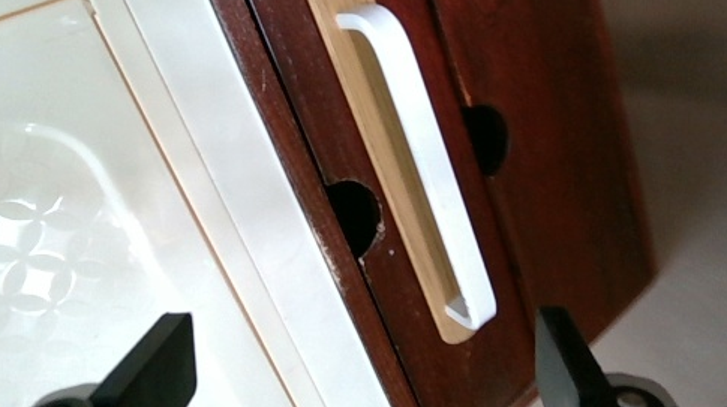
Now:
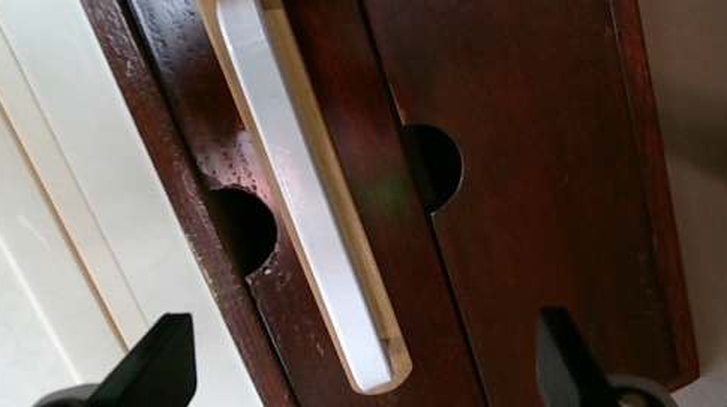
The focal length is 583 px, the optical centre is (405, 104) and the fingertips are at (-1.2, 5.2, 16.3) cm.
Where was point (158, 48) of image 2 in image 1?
[286, 62]
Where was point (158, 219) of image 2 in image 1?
[288, 219]
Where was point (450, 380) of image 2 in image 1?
[507, 319]
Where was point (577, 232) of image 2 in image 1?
[582, 176]
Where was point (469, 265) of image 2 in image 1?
[517, 216]
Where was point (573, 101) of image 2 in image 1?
[571, 75]
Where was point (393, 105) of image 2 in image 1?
[459, 92]
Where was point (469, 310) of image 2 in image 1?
[521, 253]
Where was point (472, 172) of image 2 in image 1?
[516, 139]
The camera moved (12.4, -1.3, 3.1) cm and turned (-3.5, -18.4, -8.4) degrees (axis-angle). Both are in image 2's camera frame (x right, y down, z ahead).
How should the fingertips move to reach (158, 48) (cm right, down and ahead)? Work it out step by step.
Same point in image 1: (286, 62)
Lens distortion: small
With the camera's turn undone = (286, 62) rotated by (3.5, 18.4, 8.4) degrees = (484, 23)
Parallax in x = 484 - 158 = 326 px
Pixels from centre = 484 - 405 = 79 px
Depth = (focal length · move right - pixels from centre · move ahead) / parallax = (583 · 12.4 - 79 · 3.1) / 326 = (7229.2 - 244.9) / 326 = 6984.3 / 326 = 21.4 cm
Right of the camera = (x - centre x) · depth / focal length = (158 - 405) · 21.4 / 583 = -9.1 cm
Down from the camera = (y - centre y) · depth / focal length = (48 - 104) · 21.4 / 583 = -2.1 cm
From the fingertips = (right, down, depth) - fingertips = (-9.1, -2.1, 21.4) - (-1.2, 5.2, 16.3) = (-7.9, -7.3, 5.1) cm
Between the fingers? no
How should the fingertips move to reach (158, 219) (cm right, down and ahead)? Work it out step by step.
Same point in image 1: (288, 219)
Lens distortion: small
With the camera's turn undone = (288, 219) rotated by (3.5, 18.4, 8.4) degrees = (464, 176)
Parallax in x = 464 - 158 = 306 px
Pixels from centre = 464 - 405 = 59 px
Depth = (focal length · move right - pixels from centre · move ahead) / parallax = (583 · 12.4 - 59 · 3.1) / 306 = (7229.2 - 182.9) / 306 = 7046.3 / 306 = 23.0 cm
Right of the camera = (x - centre x) · depth / focal length = (158 - 405) · 23.0 / 583 = -9.7 cm
Down from the camera = (y - centre y) · depth / focal length = (219 - 104) · 23.0 / 583 = 4.5 cm
From the fingertips = (right, down, depth) - fingertips = (-9.7, 4.5, 23.0) - (-1.2, 5.2, 16.3) = (-8.5, -0.7, 6.7) cm
Between the fingers? no
